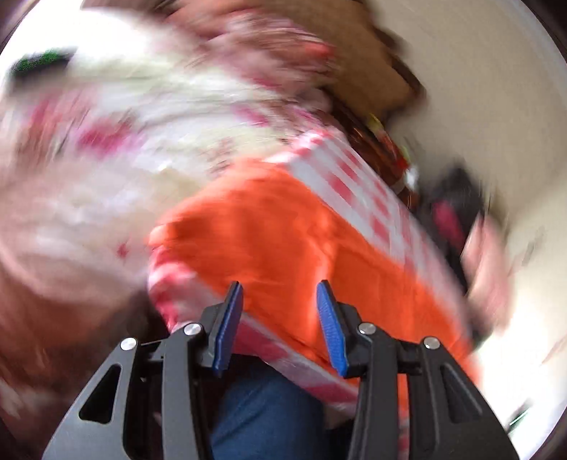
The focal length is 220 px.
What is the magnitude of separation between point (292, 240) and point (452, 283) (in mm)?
857

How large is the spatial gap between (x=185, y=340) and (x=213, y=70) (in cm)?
96.3

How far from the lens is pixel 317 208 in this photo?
29.1 centimetres

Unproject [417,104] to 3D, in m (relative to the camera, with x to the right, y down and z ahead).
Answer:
(0.964, -0.910, 1.189)

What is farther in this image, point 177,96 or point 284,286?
point 177,96

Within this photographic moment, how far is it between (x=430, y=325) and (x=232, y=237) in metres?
0.39

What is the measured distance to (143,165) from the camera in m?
0.30

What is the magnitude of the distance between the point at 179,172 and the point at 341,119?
1.41 metres

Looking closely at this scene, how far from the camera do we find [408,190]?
45.41 inches

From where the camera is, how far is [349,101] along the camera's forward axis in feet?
4.39

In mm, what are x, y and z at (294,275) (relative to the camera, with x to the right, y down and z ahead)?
(10, 44, 207)

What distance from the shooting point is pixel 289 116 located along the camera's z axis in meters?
0.83

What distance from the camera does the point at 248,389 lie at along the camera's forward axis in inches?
9.68

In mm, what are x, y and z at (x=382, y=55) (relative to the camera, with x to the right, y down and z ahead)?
(691, -1213, 1064)

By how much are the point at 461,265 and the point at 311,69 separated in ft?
4.27

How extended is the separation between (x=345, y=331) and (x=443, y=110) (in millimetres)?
1796

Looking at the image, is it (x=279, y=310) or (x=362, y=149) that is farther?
(x=362, y=149)

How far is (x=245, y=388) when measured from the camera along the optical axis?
0.25m

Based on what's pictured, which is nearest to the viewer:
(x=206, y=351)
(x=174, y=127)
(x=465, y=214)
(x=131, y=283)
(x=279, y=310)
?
(x=206, y=351)

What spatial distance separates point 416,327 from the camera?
28.5cm

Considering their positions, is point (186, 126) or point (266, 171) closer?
point (266, 171)

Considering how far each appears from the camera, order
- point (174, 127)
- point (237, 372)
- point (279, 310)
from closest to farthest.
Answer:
point (279, 310) → point (237, 372) → point (174, 127)

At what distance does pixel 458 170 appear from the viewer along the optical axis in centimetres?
114.8
